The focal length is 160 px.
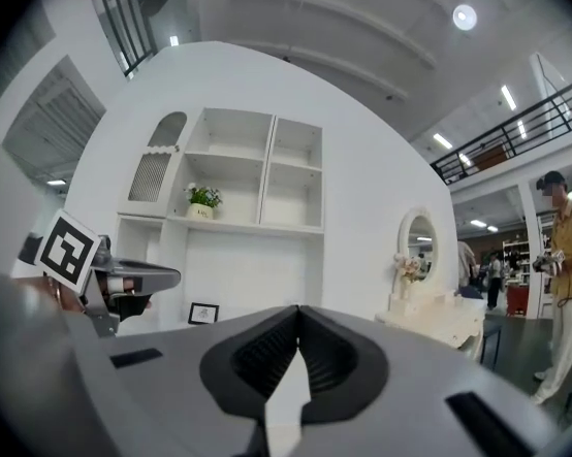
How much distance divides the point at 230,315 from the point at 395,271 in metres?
1.17

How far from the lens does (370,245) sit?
980mm

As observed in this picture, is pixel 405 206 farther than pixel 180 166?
Yes

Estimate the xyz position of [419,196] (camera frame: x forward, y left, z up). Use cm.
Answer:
(118.9, -129.7, 32.0)

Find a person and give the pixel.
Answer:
[568, 274]

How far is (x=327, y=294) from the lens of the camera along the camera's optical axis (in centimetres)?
86.9

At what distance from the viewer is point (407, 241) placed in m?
0.99

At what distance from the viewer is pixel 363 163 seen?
1.09 metres

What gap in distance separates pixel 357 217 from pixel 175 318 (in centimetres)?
122.7

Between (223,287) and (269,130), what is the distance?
0.86 m

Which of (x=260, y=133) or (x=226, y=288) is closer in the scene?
(x=226, y=288)

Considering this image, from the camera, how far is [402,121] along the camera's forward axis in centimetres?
358.8

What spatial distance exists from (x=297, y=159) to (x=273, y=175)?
29.1 centimetres

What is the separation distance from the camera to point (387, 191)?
1.10 m

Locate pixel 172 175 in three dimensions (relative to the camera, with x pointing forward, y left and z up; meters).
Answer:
(0.590, 0.497, 0.228)

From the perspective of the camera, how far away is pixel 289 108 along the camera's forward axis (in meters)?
1.05

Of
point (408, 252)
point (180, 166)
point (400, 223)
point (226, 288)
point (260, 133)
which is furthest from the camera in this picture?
point (400, 223)

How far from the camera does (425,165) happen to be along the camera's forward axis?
4.360ft
